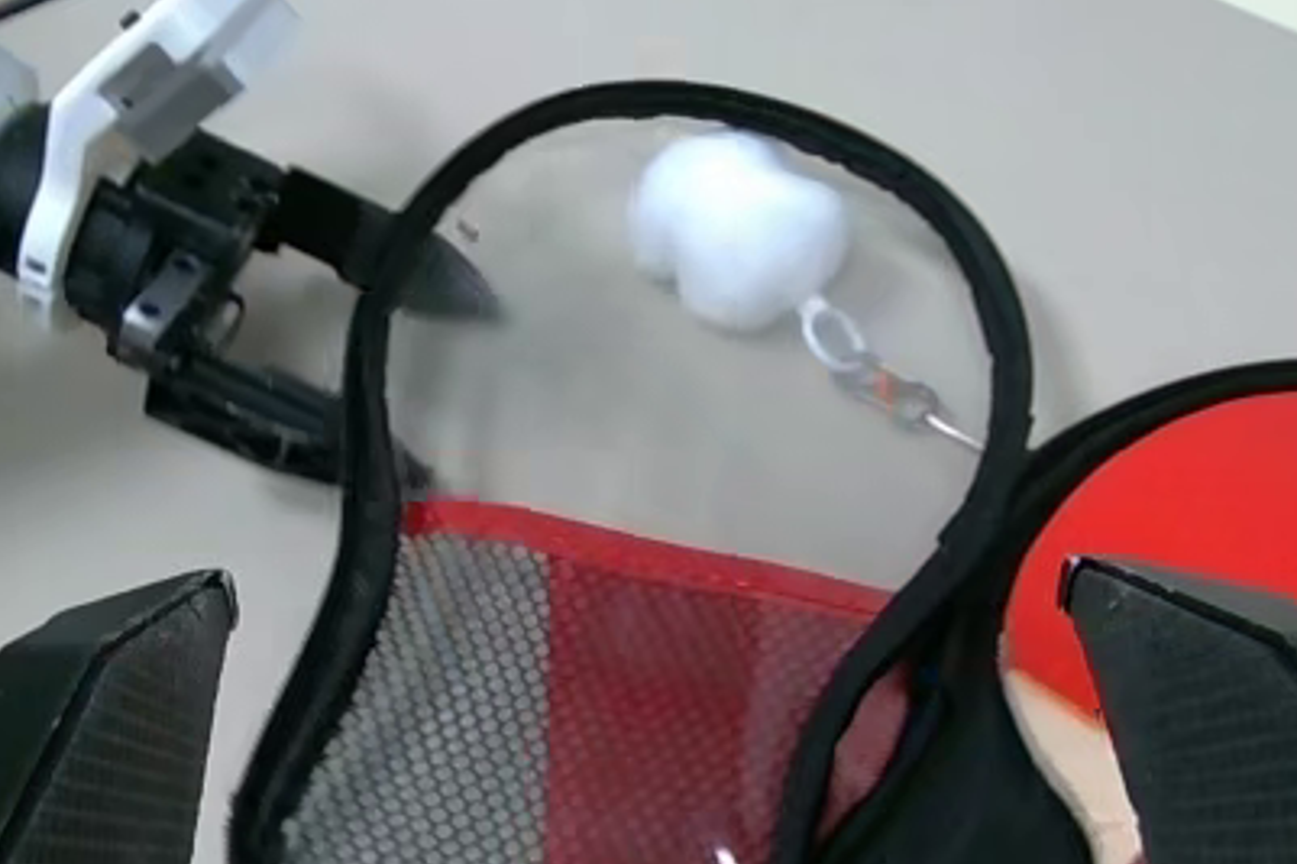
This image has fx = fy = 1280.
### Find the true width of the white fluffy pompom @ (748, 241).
66 mm

